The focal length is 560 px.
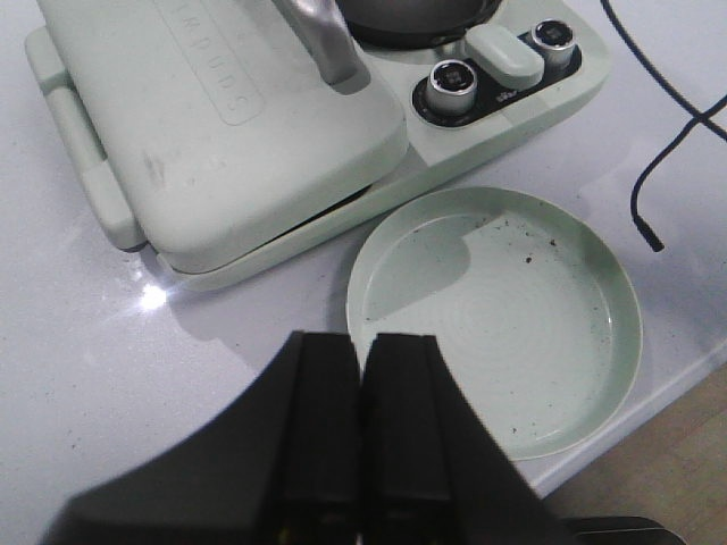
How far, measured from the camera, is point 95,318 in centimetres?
37.5

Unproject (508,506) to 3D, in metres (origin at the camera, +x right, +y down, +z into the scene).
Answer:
(0.018, 0.032, 0.069)

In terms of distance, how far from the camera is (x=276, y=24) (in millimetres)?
349

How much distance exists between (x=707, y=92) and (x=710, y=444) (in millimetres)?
867

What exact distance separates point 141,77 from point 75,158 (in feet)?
0.21

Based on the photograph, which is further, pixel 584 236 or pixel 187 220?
pixel 584 236

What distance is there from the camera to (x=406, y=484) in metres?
0.07

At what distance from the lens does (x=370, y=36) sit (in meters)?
0.40

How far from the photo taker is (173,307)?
1.242ft

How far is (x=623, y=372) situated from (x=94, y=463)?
32.1 cm

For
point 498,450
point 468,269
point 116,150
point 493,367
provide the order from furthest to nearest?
point 468,269, point 493,367, point 116,150, point 498,450

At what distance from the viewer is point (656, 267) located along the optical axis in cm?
39.1

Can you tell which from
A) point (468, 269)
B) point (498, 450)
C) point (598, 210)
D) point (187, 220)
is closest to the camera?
point (498, 450)

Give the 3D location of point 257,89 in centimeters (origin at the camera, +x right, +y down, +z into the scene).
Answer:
(-6.3, -9.3, 33.0)

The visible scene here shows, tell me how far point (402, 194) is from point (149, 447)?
22.2cm

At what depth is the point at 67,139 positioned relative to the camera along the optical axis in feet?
1.16

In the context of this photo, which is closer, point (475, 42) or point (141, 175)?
point (141, 175)

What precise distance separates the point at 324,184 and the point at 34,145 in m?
0.28

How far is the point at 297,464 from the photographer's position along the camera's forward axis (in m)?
0.08

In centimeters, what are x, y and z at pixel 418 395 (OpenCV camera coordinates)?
(0.9, 2.4, 9.2)

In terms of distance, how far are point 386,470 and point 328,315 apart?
0.30 m

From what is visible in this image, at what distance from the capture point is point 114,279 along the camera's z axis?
0.39 meters

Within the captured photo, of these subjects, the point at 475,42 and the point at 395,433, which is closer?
the point at 395,433
